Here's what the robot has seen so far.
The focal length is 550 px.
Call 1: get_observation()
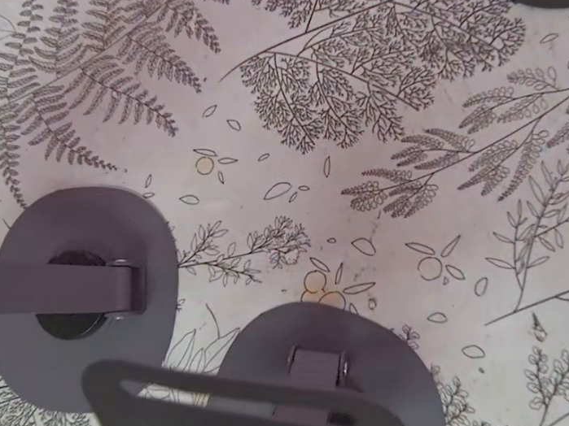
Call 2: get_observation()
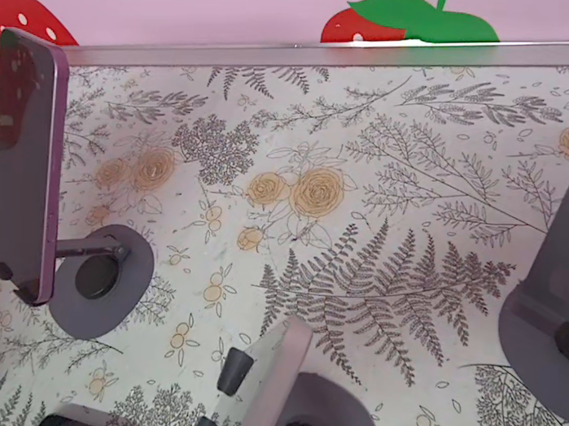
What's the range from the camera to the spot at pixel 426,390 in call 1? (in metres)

0.188 m

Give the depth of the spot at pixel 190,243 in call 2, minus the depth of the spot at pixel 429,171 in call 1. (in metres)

0.204 m

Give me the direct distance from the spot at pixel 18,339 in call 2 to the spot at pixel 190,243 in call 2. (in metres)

0.144 m

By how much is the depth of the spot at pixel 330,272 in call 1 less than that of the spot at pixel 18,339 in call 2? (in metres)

0.207 m

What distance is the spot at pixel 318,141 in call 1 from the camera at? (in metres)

0.211 m

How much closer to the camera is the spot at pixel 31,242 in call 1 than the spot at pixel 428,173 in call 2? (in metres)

0.141 m

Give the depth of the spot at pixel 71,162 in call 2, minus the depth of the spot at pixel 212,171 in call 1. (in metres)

0.268 m

